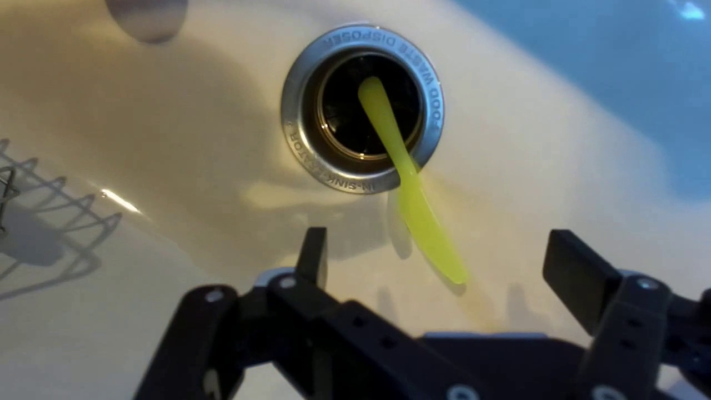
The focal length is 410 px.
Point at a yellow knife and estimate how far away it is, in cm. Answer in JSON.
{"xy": [425, 222], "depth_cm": 27.1}
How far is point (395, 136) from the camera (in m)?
0.282
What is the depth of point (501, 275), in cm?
30.0
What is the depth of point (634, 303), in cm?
10.2
